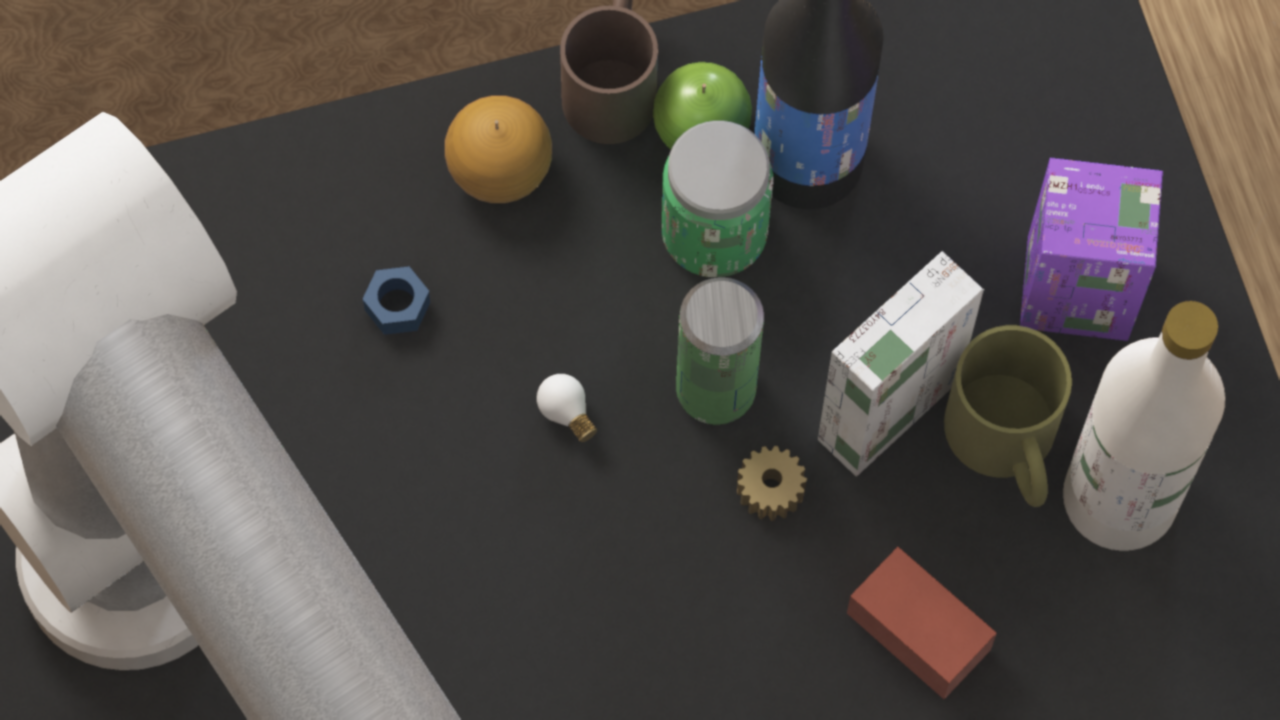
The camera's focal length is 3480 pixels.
Find the distance between pixel (593, 162) and the camera. Measure in metres. Number only.
Answer:
2.38
What's the camera's distance to the bulb @ (565, 405) in metres? Number only.
Answer:
2.28
the depth at pixel (775, 185) in metres? Number only.
Answer:
2.35
Please estimate how far the box @ (1091, 249) lies from the mug @ (1008, 406). Measure in metres. Number only.
Answer:
0.14
What's the camera depth reading for the block @ (921, 622) in metres? Number only.
Answer:
2.22
